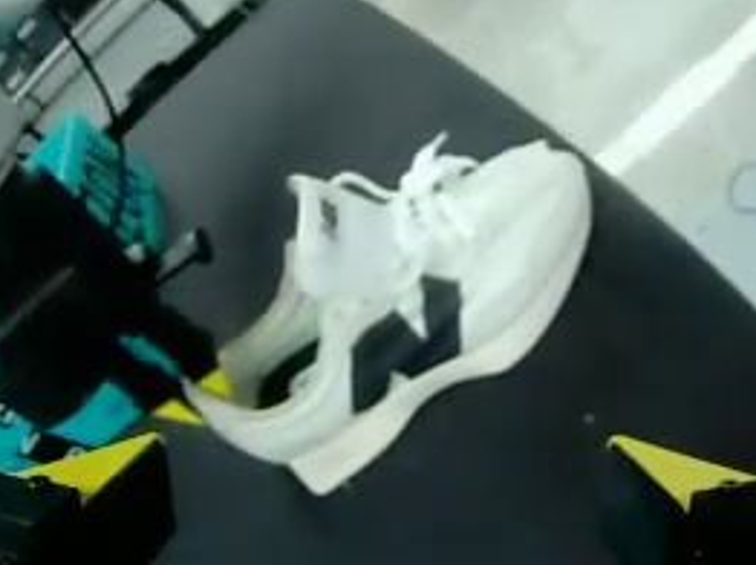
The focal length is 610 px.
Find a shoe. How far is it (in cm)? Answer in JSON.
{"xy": [422, 286], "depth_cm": 35.7}
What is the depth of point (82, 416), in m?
0.512
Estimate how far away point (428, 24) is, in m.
2.194
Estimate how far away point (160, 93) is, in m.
3.031
